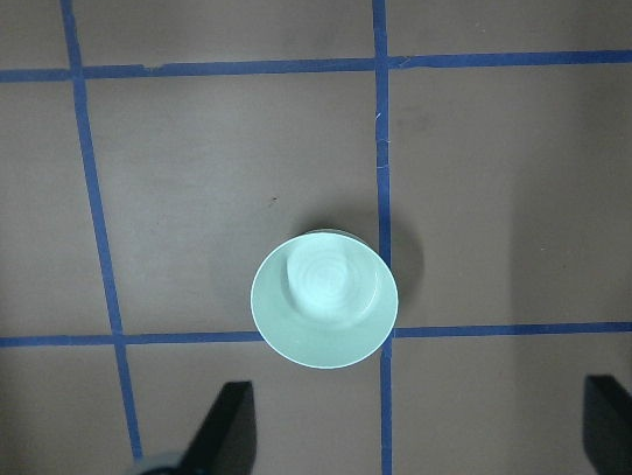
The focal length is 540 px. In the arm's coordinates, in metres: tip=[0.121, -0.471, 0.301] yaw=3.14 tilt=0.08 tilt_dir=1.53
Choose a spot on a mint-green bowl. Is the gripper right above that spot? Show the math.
Mint-green bowl: pixel (324, 300)
Going straight down, the gripper lands at: (391, 193)
Offset right in the picture ≈ -0.061 m
Offset up in the picture ≈ -0.096 m
Picture right, in the arm's axes = (cos(yaw), sin(yaw)) = (cos(3.14), sin(3.14)) = (-1.000, 0.002)
Picture up, in the arm's axes = (-sin(yaw), cos(yaw)) = (-0.002, -1.000)
Move = offset right · picture right + offset up · picture up = -0.061 · (-1.000, 0.002) + (-0.096) · (-0.002, -1.000) = (0.061, 0.096) m
Target = tip + move = (0.121, -0.471) + (0.061, 0.096) = (0.182, -0.375) m
Distance to move = √(0.061² + 0.096²) = 0.114 m
Lined up (within 0.02 m)? 0.114 ≥ 0.02, so no
